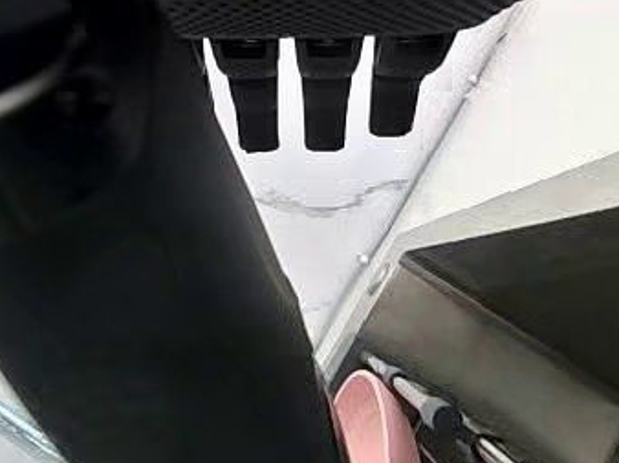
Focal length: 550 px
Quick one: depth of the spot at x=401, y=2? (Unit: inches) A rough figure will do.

3 in

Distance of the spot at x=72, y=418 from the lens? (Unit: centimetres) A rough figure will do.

6 cm

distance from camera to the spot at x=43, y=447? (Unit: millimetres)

483 mm

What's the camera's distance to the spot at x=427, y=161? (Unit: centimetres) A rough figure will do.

55 cm

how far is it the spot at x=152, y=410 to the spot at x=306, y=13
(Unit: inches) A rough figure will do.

2 in

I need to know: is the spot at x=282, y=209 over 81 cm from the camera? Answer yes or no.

no

